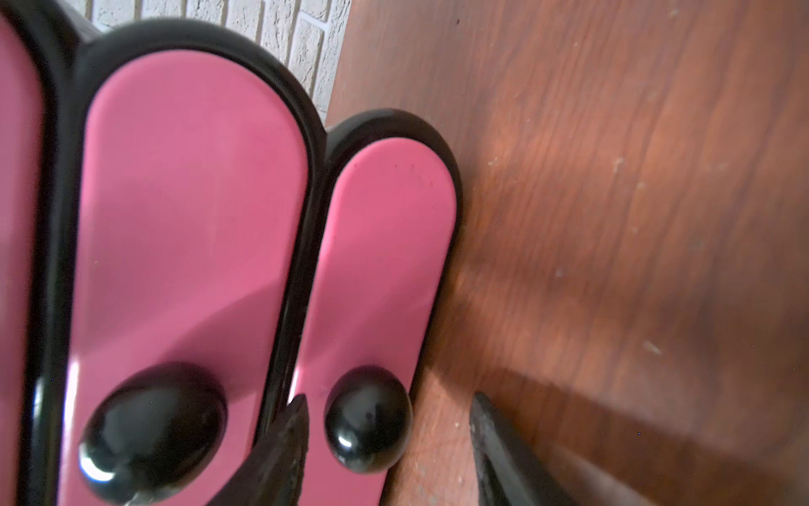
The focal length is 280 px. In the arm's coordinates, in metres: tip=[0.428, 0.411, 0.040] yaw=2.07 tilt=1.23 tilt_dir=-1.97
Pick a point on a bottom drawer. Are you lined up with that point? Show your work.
Bottom drawer: pixel (389, 245)
Going straight down, the gripper lands at: (392, 410)
Error right in the image ≈ 0.014 m
Error up in the image ≈ 0.049 m
Image right, in the arm's axes = (cos(yaw), sin(yaw)) = (cos(2.07), sin(2.07)) = (-0.479, 0.878)
Image up, in the arm's axes = (-sin(yaw), cos(yaw)) = (-0.878, -0.479)
Move = error right × image right + error up × image up = 0.014 × (-0.479, 0.878) + 0.049 × (-0.878, -0.479) = (-0.050, -0.011) m
Target = tip + move = (0.428, 0.411) + (-0.050, -0.011) = (0.378, 0.400) m
Length of the move = √((-0.050)² + (-0.011)²) = 0.051 m
Lined up (within 0.02 m)? 0.051 ≥ 0.02, so no
